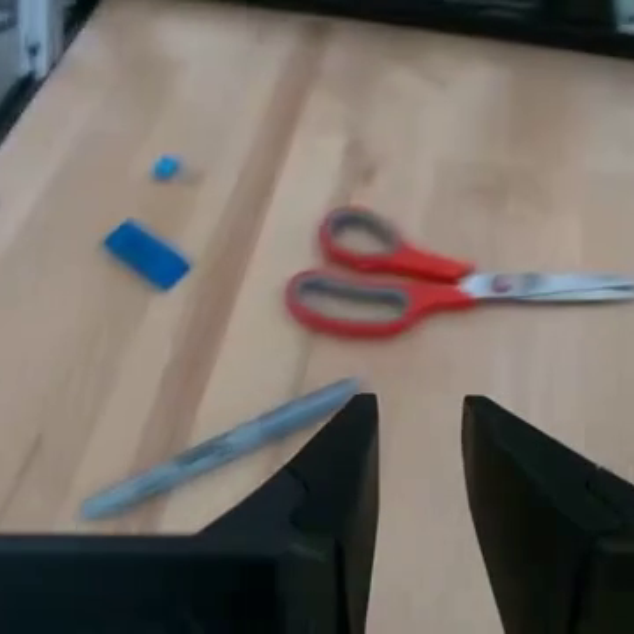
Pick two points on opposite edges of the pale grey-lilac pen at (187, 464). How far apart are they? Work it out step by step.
True span ≈ 14.0 cm
Opposite edges: (81, 515), (360, 384)
Span in the image = √((360 − 81)² + (515 − 384)²) = 308 px
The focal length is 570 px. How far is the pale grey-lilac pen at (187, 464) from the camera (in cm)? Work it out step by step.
Distance from the camera = focal length × true span ÷ span in the image = 570 × 14.0 ÷ 308 = 25.9 cm
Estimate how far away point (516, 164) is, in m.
0.361
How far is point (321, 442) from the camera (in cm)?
8.1
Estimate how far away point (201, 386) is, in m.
0.284
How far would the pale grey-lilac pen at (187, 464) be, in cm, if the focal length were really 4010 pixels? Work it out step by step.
Distance from the camera = focal length × true span ÷ span in the image = 4010 × 14.0 ÷ 308 = 182.3 cm
